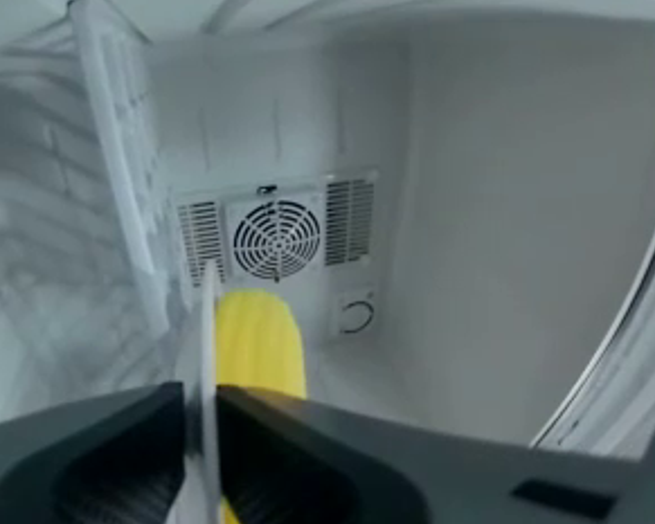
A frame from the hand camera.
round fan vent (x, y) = x=277, y=235
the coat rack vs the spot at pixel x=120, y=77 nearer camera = no coat rack visible
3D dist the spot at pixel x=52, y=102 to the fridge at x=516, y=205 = 339 mm
